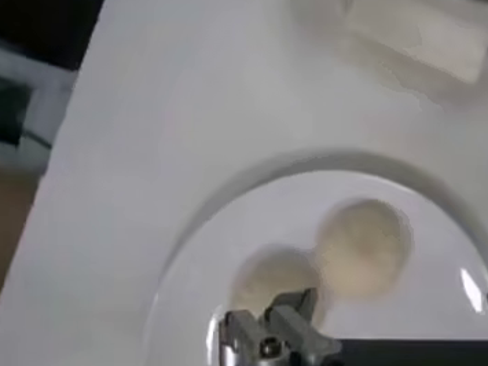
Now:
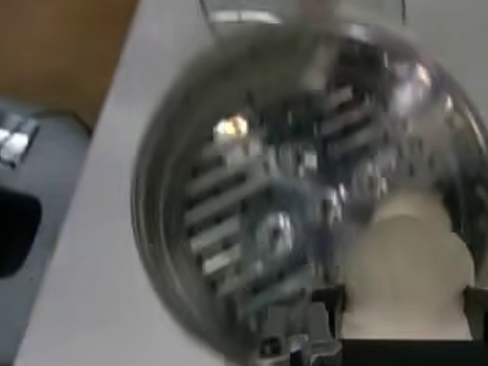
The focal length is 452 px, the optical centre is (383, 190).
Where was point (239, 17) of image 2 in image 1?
out of view
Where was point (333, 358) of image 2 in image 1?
on the gripper
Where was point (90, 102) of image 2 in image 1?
out of view
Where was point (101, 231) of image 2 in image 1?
out of view
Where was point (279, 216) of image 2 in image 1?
out of view
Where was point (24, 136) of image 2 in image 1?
out of view
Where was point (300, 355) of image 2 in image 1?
on the gripper
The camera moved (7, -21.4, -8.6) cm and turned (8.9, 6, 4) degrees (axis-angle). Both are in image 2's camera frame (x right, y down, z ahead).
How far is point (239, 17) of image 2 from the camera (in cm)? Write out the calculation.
Match in image 1: out of view, so can't triangulate
Estimated depth ≈ 60.3 cm
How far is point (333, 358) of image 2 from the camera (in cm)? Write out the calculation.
Match in image 1: it moves with the camera, so can't triangulate
Estimated depth ≈ 14.7 cm
